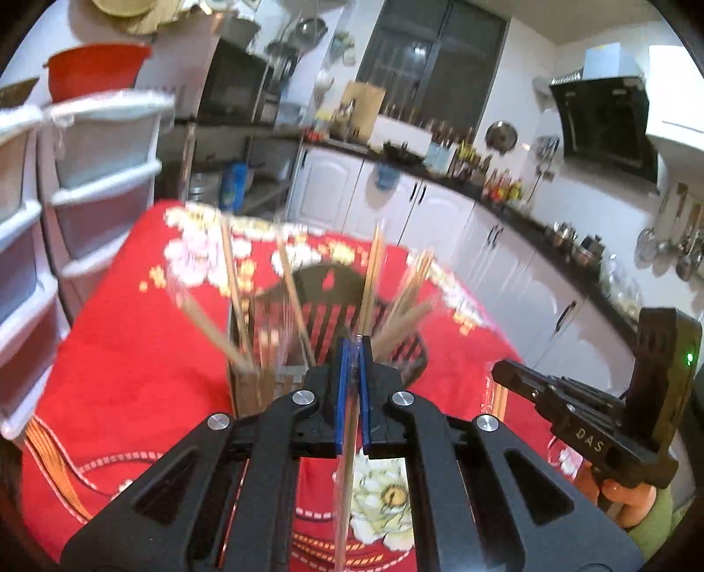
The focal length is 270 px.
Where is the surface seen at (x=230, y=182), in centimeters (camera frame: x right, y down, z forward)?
(-47.0, -38.8, 93.9)

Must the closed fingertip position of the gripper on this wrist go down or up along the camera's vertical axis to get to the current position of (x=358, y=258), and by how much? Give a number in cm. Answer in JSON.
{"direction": "up", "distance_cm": 8.7}

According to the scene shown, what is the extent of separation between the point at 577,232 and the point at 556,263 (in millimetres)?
748

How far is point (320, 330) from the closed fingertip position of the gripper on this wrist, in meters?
0.154

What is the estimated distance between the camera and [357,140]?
79.04 inches

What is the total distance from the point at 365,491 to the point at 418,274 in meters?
0.231

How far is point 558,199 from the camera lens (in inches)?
57.12

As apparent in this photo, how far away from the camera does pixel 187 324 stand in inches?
12.41

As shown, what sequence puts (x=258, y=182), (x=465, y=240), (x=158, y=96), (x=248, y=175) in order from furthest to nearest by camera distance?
(x=465, y=240) > (x=258, y=182) > (x=248, y=175) > (x=158, y=96)

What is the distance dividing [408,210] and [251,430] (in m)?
1.828

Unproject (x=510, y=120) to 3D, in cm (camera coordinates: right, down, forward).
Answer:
(138.4, -140.4, 175.6)

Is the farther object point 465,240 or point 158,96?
point 465,240

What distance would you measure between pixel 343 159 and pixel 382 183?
0.972ft

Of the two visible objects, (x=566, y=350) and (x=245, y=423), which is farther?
(x=566, y=350)

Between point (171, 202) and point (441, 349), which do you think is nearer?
point (441, 349)

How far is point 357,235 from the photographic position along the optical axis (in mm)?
1911

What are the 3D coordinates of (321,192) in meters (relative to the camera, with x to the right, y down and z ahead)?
(-0.198, -0.605, 1.765)

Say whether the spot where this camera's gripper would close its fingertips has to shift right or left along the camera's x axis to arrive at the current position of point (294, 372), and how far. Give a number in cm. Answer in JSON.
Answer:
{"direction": "left", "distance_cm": 4.4}

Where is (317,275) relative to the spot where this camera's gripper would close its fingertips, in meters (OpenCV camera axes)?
(-0.031, -0.041, 0.114)

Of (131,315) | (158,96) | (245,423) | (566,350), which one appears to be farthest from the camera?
(566,350)

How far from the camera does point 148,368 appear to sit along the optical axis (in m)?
0.238

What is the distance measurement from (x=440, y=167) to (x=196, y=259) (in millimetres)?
2111

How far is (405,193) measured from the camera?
1.711 m

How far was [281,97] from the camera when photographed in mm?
1049

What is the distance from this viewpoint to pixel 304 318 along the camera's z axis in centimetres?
26.7

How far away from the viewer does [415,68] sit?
1.803 m

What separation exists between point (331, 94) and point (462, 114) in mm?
1131
